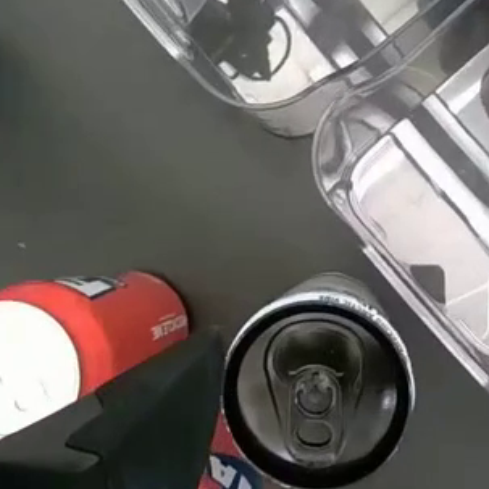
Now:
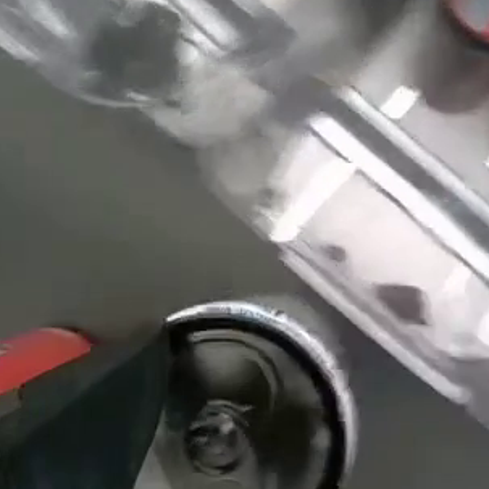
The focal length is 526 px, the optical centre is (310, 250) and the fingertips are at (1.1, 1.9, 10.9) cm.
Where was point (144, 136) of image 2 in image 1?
[246, 130]
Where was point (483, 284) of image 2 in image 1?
out of view
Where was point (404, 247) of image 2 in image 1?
[457, 249]
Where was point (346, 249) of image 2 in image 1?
[406, 243]
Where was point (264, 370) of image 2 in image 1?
[355, 346]
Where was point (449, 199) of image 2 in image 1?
out of view
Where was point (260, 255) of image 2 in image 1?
[338, 242]
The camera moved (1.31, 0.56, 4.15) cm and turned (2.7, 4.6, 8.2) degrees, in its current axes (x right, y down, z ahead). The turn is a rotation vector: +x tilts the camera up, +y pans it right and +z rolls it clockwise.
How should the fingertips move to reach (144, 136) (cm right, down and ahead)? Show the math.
Same point in image 1: (246, 130)
Lens distortion: small
Corrected for the turn = (246, 130) rotated by (-2.7, -4.6, -8.2) degrees = (189, 168)
Parallax in x = 189 − 144 = 45 px
Pixels from centre = 189 − 310 = -121 px
Depth = (focal length × move right − pixels from centre × move ahead) / parallax = (526 × 1.31 − (-121) × 4.15) / 45 = (689.06 − (-502.15)) / 45 = 1191.21 / 45 = 26.5 cm
Right of the camera = (x − centre x) × depth / focal length = (144 − 310) × 26.5 / 526 = -8.4 cm
Down from the camera = (y − centre y) × depth / focal length = (136 − 250) × 26.5 / 526 = -5.7 cm
Offset = (right, down, depth) − fingertips = (-8.4, -5.7, 26.5) − (1.1, 1.9, 10.9) = (-9.5, -7.6, 15.6) cm
Would the fingertips close on that exact spot? no
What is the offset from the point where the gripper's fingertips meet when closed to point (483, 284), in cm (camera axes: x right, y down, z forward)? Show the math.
Same point in image 1: out of view, so can't triangulate
Depth ≈ 26.8 cm
Right of the camera = (x − centre x) × depth / focal length = (483 − 310) × 26.8 / 526 = 8.8 cm
Down from the camera = (y − centre y) × depth / focal length = (284 − 250) × 26.8 / 526 = 1.7 cm
Offset = (right, down, depth) − fingertips = (8.8, 1.7, 26.8) − (1.1, 1.9, 10.9) = (7.7, -0.2, 15.9) cm
Would the fingertips close on that exact spot? no
